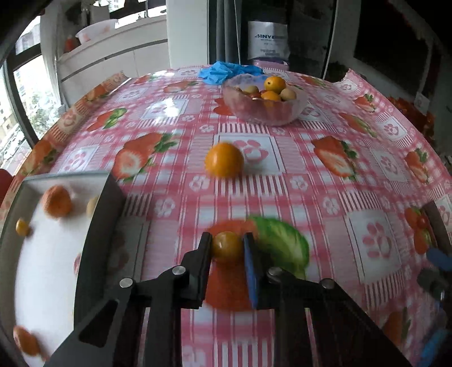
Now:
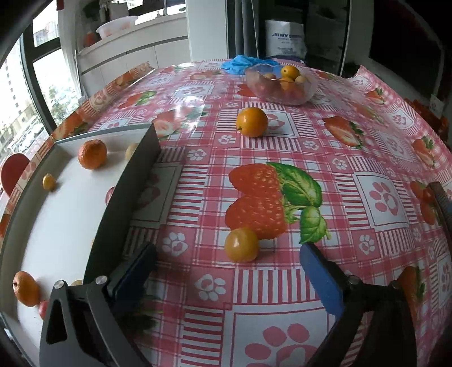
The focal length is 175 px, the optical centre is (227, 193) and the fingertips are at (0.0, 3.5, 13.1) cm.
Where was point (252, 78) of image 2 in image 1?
[231, 96]
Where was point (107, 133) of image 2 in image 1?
[69, 176]
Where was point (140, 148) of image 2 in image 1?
[100, 205]
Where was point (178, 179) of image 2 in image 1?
[145, 243]
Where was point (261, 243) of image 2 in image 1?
[238, 315]
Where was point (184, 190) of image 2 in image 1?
[153, 258]
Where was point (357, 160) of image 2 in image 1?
[350, 197]
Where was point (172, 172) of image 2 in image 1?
[138, 232]
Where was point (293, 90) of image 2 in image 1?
[278, 110]
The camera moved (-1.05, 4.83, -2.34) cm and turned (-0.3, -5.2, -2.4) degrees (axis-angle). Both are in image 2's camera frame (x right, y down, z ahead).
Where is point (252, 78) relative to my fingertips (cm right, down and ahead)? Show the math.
Same point in image 1: (231, 96)
Lens distortion: too large to triangulate
Estimated depth ≈ 21.8 cm
Right of the camera ≈ 3.7 cm
Down from the camera ≈ -17.2 cm
Offset = (right, down, depth) − fingertips = (3.7, -17.2, 21.8) − (0.0, 3.5, 13.1) = (3.7, -20.7, 8.7) cm
Between the fingers? no
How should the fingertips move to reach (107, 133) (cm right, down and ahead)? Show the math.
Same point in image 1: (69, 176)
Lens distortion: too large to triangulate
Estimated depth ≈ 16.4 cm
Right of the camera ≈ -14.5 cm
Down from the camera ≈ -7.1 cm
Offset = (right, down, depth) − fingertips = (-14.5, -7.1, 16.4) − (0.0, 3.5, 13.1) = (-14.5, -10.6, 3.3) cm
Between the fingers? no
